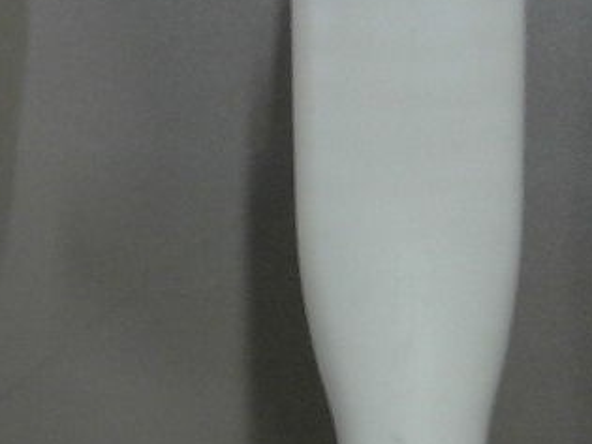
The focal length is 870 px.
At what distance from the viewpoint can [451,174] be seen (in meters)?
0.128

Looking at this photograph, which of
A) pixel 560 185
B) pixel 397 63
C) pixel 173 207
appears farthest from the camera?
pixel 173 207

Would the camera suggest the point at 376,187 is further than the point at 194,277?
No

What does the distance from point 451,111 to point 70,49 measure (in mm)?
174

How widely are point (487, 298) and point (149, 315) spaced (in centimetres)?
15.4

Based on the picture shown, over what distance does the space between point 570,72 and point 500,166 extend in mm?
127

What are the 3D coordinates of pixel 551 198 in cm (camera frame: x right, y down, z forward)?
(7.3, -0.7, 24.5)

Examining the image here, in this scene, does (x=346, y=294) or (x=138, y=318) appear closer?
(x=346, y=294)

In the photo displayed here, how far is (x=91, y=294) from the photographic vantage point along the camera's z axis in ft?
0.881

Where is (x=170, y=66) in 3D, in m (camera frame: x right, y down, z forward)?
(-0.038, -0.047, 0.266)

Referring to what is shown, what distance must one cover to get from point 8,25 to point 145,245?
0.082 m

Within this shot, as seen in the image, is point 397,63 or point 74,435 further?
point 74,435

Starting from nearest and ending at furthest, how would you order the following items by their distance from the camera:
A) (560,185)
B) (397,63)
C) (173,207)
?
(397,63) → (560,185) → (173,207)

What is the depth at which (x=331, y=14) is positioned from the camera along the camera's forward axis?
0.132m

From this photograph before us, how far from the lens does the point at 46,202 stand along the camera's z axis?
0.892ft

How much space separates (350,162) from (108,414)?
16.6cm

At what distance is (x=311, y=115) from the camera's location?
13.4 cm

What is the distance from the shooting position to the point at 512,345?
0.246 m

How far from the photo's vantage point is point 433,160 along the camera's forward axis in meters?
0.128

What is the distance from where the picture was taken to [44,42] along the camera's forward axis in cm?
27.3

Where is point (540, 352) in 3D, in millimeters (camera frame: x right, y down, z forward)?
(69, 37, 244)

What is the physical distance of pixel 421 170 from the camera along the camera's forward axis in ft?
0.421

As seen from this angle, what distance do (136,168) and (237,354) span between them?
0.064 m
